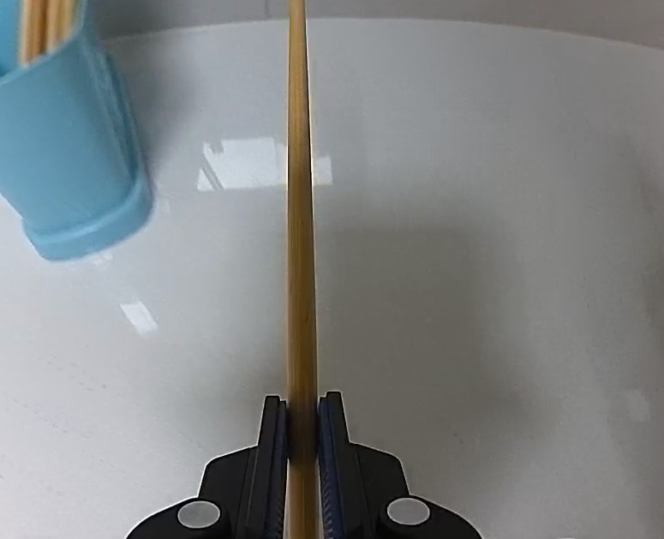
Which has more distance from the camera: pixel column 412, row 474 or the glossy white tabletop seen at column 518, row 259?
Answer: glossy white tabletop seen at column 518, row 259
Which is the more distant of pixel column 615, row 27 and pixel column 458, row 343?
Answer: pixel column 615, row 27
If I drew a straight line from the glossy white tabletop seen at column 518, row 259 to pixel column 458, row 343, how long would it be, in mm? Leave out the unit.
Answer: 65
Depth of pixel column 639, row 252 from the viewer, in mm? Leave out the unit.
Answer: 297
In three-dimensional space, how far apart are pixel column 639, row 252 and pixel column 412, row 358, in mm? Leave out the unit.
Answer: 171
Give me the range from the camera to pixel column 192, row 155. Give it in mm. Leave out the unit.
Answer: 314
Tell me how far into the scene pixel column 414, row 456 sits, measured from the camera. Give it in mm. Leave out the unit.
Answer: 238
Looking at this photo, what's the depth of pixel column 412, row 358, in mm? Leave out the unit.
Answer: 260
